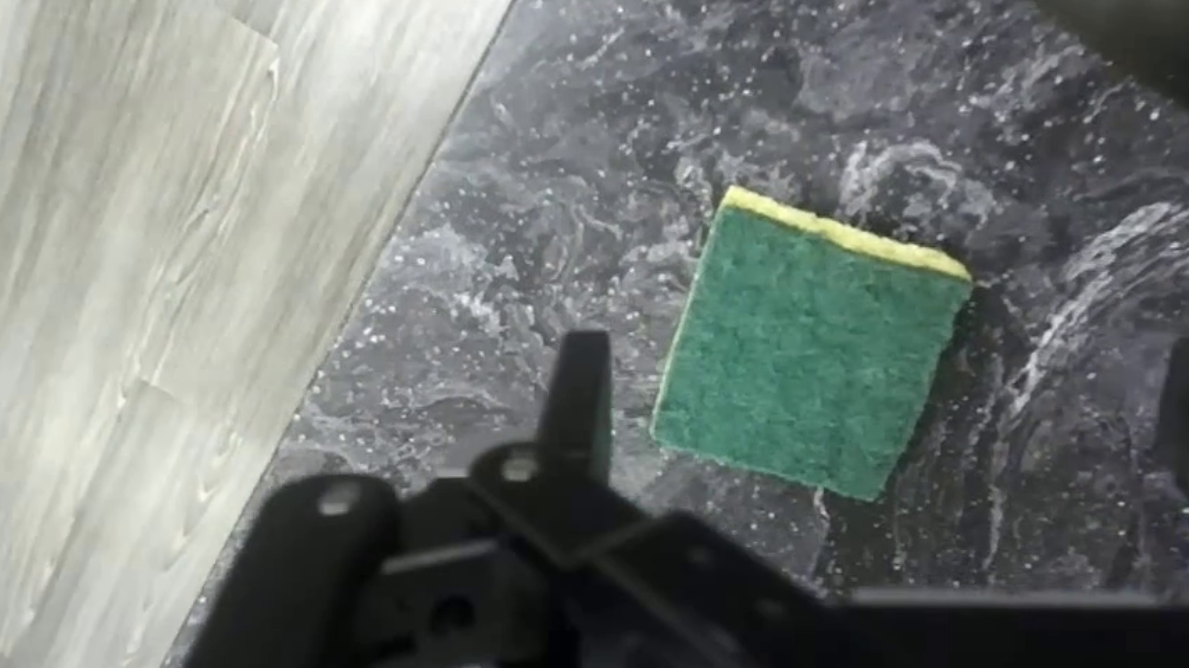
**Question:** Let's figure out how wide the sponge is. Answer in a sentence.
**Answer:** The width of the sponge is 2.8 inches.

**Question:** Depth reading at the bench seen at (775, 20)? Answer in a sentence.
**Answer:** Looking through the camera, the bench is about 10.4 inches away.

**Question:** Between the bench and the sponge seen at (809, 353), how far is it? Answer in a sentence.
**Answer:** The direct distance between the sponge and the bench works out to 3.6 inches.

